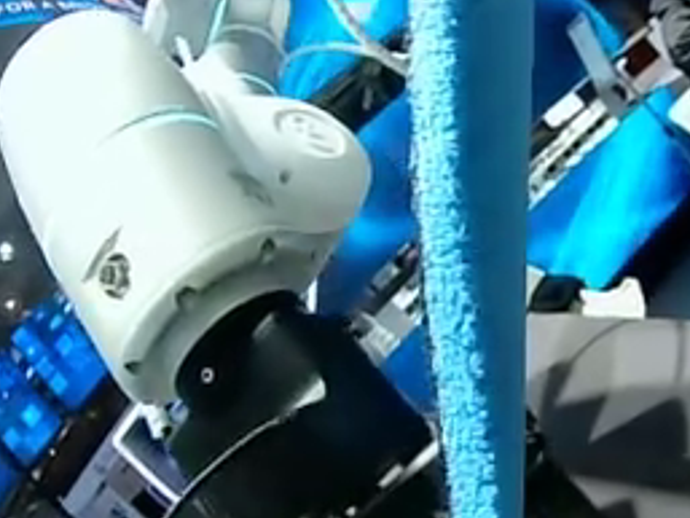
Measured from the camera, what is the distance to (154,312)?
0.188 meters

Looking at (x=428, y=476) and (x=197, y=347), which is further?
(x=197, y=347)

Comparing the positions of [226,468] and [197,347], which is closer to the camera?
[226,468]

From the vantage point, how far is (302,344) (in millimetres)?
185

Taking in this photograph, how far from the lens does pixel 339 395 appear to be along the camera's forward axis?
0.174m

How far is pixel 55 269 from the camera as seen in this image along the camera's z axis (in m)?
0.220

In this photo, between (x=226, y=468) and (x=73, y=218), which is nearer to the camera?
(x=226, y=468)

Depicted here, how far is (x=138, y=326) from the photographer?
0.620 feet

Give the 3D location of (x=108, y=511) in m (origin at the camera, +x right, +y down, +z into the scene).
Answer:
(-2.779, 2.495, 5.450)

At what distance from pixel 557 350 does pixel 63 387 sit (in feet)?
19.754

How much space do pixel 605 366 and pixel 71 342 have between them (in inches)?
240.31

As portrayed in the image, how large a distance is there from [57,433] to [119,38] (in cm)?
630.5

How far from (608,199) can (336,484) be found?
2465 millimetres

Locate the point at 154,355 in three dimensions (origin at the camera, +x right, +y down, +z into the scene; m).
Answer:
(-0.071, 0.031, 0.198)

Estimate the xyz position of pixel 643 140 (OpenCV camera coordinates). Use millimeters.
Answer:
(1293, -583, 2286)

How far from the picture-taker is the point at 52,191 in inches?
8.51

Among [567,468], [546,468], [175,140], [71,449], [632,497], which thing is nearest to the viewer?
[546,468]

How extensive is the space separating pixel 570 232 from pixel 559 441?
6.595 feet

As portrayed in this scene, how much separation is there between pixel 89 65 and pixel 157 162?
7.4cm

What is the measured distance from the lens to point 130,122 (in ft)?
0.704

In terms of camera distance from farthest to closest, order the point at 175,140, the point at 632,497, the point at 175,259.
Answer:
the point at 632,497 > the point at 175,140 > the point at 175,259

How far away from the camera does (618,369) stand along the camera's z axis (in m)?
0.496

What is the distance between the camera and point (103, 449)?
5597 mm
